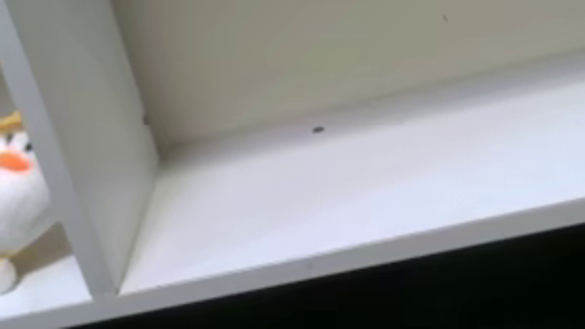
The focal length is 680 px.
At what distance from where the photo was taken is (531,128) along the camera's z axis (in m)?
0.393

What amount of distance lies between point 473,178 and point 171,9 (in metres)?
0.220

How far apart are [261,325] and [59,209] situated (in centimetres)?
16.2

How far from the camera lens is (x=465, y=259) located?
0.419 meters

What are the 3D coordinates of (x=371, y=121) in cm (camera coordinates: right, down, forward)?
(5.0, -2.6, 45.1)

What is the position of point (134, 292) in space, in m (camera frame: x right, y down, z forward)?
(-0.074, 0.060, 0.310)

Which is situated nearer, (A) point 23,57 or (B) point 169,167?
(A) point 23,57

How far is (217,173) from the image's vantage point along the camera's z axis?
16.60 inches

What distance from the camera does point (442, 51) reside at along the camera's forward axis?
480 mm

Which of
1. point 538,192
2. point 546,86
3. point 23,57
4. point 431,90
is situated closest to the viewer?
point 23,57

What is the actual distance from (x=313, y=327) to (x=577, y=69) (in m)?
0.239

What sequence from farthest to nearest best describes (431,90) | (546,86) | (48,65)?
(431,90), (546,86), (48,65)

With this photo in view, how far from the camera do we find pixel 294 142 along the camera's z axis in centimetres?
44.4

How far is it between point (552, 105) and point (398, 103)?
0.317 ft

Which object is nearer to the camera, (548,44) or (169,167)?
(169,167)

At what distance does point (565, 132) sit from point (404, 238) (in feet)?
0.415

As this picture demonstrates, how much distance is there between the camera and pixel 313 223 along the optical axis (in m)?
0.338

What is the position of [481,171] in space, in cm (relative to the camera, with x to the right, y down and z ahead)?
(9.5, 0.5, 35.6)

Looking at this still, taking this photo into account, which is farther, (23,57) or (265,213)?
(265,213)

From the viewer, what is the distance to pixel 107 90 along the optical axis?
379 mm

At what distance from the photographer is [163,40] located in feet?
1.482

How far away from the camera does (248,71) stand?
46.8cm

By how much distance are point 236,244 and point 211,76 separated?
0.166 meters
